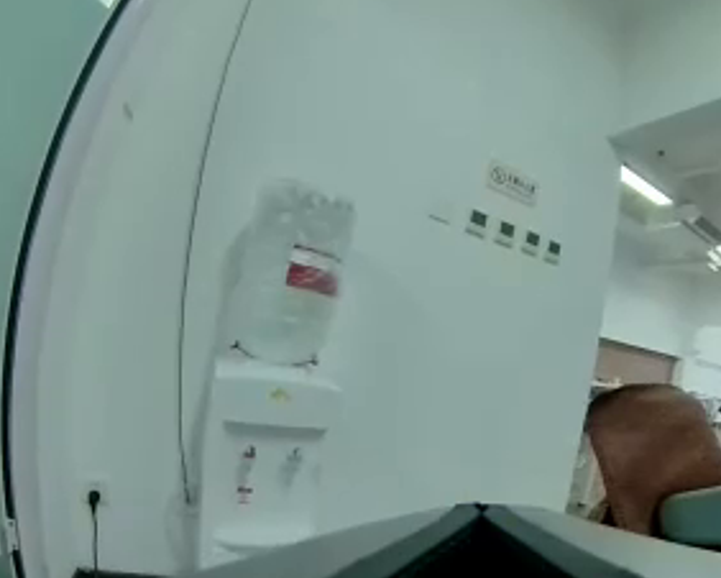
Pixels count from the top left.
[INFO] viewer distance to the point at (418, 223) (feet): 4.2
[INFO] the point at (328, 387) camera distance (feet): 3.0
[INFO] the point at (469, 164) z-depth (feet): 4.4
